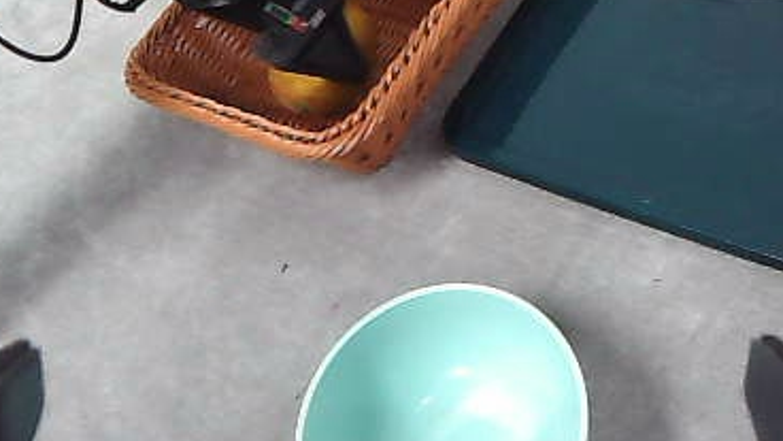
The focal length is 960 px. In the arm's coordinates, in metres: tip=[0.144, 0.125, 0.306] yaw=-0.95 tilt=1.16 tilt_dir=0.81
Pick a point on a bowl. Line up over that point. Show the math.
Bowl: at (441, 435)
Going straight down, the gripper lands: below the image
Offset right in the image ~ -0.091 m
Offset up in the image ~ 0.130 m
Image right, in the arm's axes = (cos(yaw), sin(yaw)) = (cos(-0.95), sin(-0.95)) = (0.582, -0.813)
Image up, in the arm's axes = (-sin(yaw), cos(yaw)) = (0.813, 0.582)
Move = offset right * image right + offset up * image up = -0.091 * (0.582, -0.813) + 0.130 * (0.813, 0.582) = (0.053, 0.150) m
Goal = tip + move = (0.144, 0.125) + (0.053, 0.150) = (0.197, 0.275) m
Length of the move = sqrt(0.053**2 + 0.150**2) = 0.159 m
Lined up already (within 0.02 m)? 0.159 >= 0.02, so no
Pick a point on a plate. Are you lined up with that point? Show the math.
Plate: at (739, 109)
Going straight down, the gripper lands: below the image
Offset right in the image ~ 0.070 m
Offset up in the image ~ 0.271 m
Image right, in the arm's axes = (cos(yaw), sin(yaw)) = (cos(-0.95), sin(-0.95)) = (0.582, -0.813)
Image up, in the arm's axes = (-sin(yaw), cos(yaw)) = (0.813, 0.582)
Move = offset right * image right + offset up * image up = 0.070 * (0.582, -0.813) + 0.271 * (0.813, 0.582) = (0.261, 0.101) m
Goal = tip + move = (0.144, 0.125) + (0.261, 0.101) = (0.405, 0.226) m
Length of the move = sqrt(0.261**2 + 0.101**2) = 0.280 m
Lined up (within 0.02 m)? 0.280 >= 0.02, so no
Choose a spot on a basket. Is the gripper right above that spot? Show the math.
Basket: at (398, 86)
Going straight down, the gripper lands: below the image
Offset right in the image ~ -0.085 m
Offset up in the image ~ 0.287 m
Image right, in the arm's axes = (cos(yaw), sin(yaw)) = (cos(-0.95), sin(-0.95)) = (0.582, -0.813)
Image up, in the arm's axes = (-sin(yaw), cos(yaw)) = (0.813, 0.582)
Move = offset right * image right + offset up * image up = -0.085 * (0.582, -0.813) + 0.287 * (0.813, 0.582) = (0.184, 0.236) m
Goal = tip + move = (0.144, 0.125) + (0.184, 0.236) = (0.328, 0.361) m
Length of the move = sqrt(0.184**2 + 0.236**2) = 0.299 m
Lined up (within 0.02 m)? 0.299 >= 0.02, so no
